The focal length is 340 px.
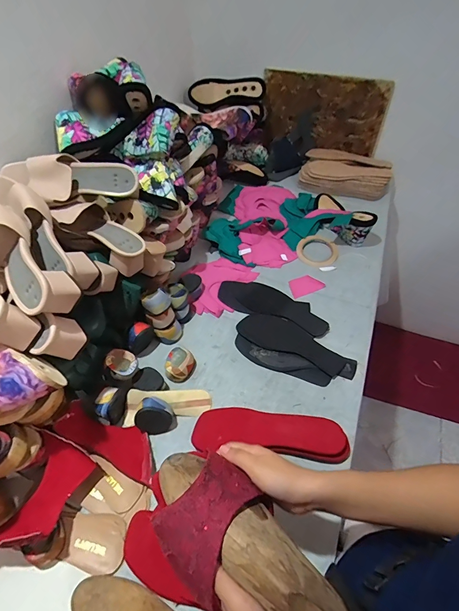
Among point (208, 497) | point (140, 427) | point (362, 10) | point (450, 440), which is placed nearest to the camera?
point (208, 497)

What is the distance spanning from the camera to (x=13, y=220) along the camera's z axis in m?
0.482

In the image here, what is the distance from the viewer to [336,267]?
824 mm

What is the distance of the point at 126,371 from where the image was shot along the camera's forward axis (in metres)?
0.595

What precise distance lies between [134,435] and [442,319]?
1.557 metres

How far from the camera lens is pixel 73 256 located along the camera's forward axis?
20.50 inches

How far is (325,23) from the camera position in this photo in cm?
82.8

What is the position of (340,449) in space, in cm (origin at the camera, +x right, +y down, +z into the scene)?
(17.2, 22.5, 52.8)

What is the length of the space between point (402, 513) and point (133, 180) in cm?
61.7

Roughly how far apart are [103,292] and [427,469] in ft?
1.764

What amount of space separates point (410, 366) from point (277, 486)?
1442 mm

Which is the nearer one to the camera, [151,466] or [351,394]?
[151,466]

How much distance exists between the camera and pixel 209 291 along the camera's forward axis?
784 millimetres

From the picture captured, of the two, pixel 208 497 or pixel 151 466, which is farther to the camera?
pixel 151 466

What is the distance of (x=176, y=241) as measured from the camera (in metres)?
0.775

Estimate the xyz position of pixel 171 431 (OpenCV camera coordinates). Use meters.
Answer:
(-0.100, 0.219, 0.585)

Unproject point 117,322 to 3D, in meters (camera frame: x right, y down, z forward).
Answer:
(-0.216, 0.032, 0.651)

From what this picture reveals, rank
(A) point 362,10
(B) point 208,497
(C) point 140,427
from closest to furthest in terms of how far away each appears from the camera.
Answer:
(B) point 208,497, (C) point 140,427, (A) point 362,10

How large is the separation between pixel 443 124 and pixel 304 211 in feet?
1.192

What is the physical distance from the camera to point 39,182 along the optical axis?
1.937ft

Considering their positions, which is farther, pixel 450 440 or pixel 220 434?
pixel 450 440

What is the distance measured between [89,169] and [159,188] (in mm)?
126

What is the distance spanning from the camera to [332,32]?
0.836 meters
